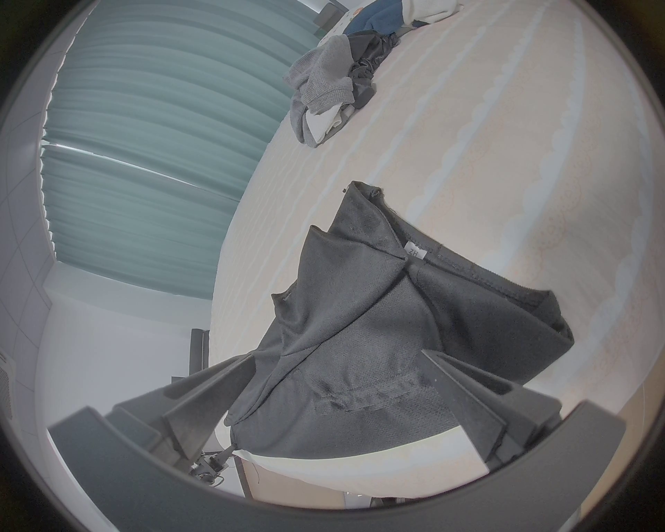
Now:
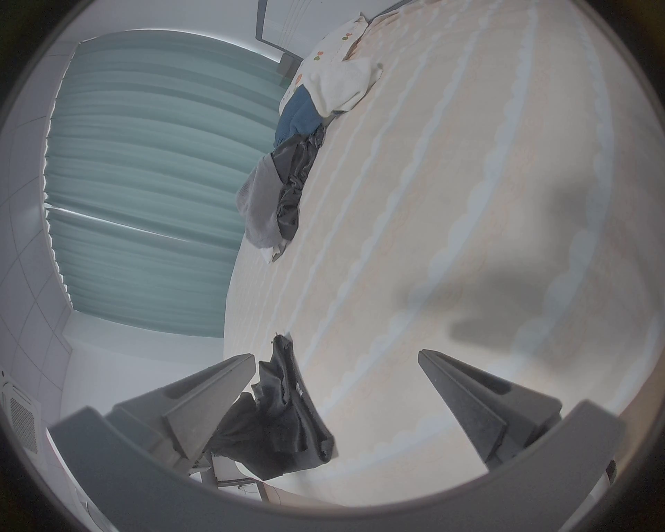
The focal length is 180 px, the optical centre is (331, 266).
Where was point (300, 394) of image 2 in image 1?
[422, 256]
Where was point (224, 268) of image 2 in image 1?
[224, 220]
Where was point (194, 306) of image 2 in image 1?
[186, 261]
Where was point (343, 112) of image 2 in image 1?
[425, 24]
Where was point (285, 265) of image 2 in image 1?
[353, 130]
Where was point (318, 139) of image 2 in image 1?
[393, 40]
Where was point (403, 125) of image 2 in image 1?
out of view
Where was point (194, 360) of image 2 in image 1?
[180, 320]
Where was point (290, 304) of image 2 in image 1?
[373, 150]
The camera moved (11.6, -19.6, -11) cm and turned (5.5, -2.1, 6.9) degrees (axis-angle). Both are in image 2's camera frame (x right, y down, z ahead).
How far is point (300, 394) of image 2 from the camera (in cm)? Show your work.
In image 1: (422, 256)
Lens distortion: too large to triangulate
Depth by eye ~ 23.3 cm
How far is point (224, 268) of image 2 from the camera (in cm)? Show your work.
In image 1: (224, 220)
Lens distortion: too large to triangulate
Depth by eye ~ 177.6 cm
